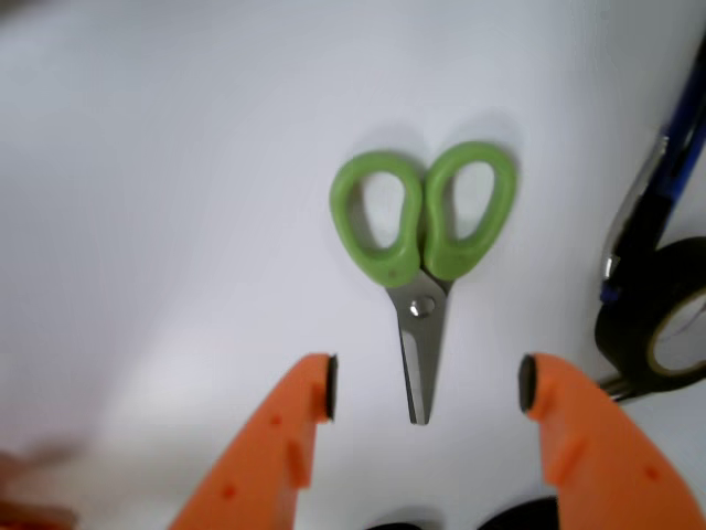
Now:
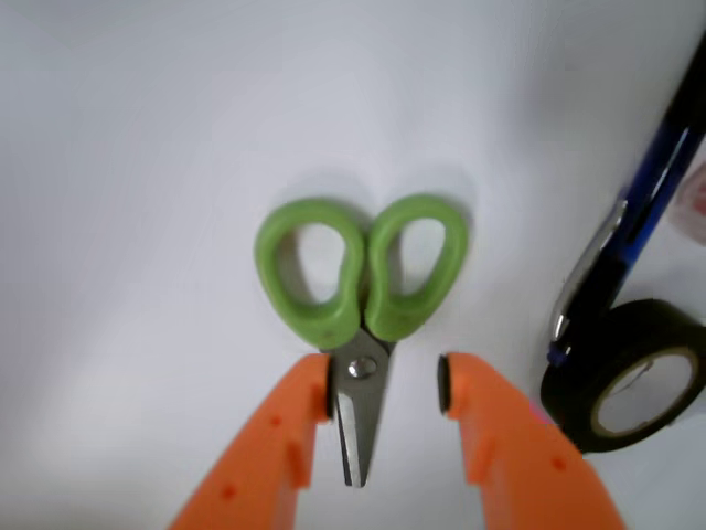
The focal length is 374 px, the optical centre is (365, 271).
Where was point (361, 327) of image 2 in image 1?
[420, 268]
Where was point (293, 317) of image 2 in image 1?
[363, 257]
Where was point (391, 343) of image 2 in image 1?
[448, 283]
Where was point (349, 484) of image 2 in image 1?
[413, 421]
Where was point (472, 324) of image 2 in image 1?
[523, 265]
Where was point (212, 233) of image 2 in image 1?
[295, 187]
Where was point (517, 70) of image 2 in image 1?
[555, 19]
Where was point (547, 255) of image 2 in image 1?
[594, 195]
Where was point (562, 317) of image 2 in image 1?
[611, 256]
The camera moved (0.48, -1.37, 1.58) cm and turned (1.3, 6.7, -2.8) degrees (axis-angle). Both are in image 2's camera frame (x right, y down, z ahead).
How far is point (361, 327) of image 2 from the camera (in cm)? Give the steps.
Same point in image 1: (420, 268)
Lens distortion: small
With the camera's turn undone = (420, 268) rotated by (-1.3, -6.7, 2.8) degrees = (376, 278)
Shift in y = 278 - 327 = -49 px
Pixels from centre = 278 - 271 = 7 px
Depth = (focal length × move down - pixels from centre × move ahead) / shift = (374 × (-1.37) - 7 × 1.58) / (-49) = (-512.38 - 11.06) / (-49) = -523.44 / (-49) = 10.7 cm
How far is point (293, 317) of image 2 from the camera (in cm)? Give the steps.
Same point in image 1: (363, 257)
Lens distortion: small
With the camera's turn undone = (363, 257) rotated by (-1.3, -6.7, 2.8) degrees = (320, 264)
Shift in y = 264 - 317 = -53 px
Pixels from centre = 264 - 271 = -7 px
Depth = (focal length × move down - pixels from centre × move ahead) / shift = (374 × (-1.37) - (-7) × 1.58) / (-53) = (-512.38 - (-11.06)) / (-53) = -501.32 / (-53) = 9.5 cm
